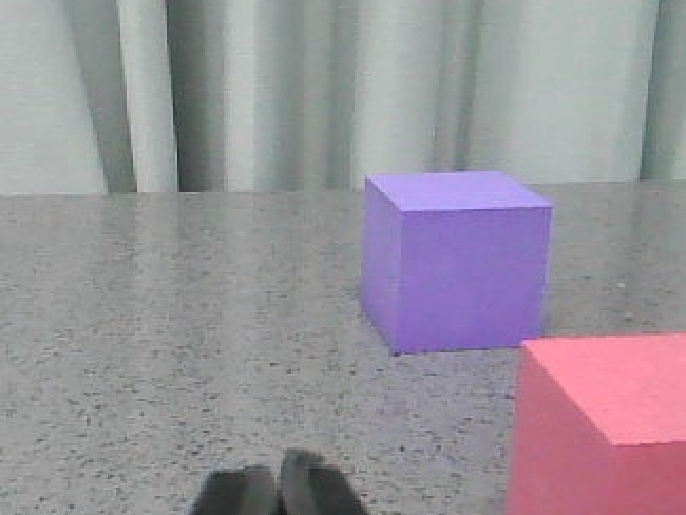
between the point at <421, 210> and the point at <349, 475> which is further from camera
The point at <421, 210>.
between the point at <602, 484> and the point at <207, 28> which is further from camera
The point at <207, 28>.
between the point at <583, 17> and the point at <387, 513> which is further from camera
The point at <583, 17>.
